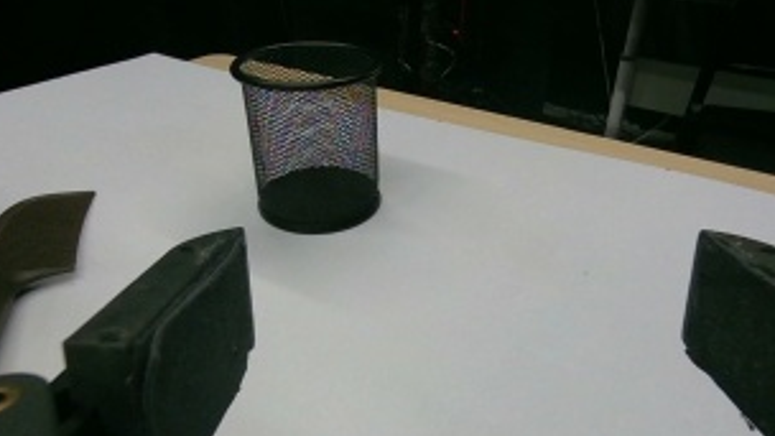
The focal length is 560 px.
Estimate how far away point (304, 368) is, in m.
0.256
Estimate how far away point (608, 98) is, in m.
1.938
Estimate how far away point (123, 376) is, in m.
0.060
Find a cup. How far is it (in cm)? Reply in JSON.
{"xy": [309, 136], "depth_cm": 31.4}
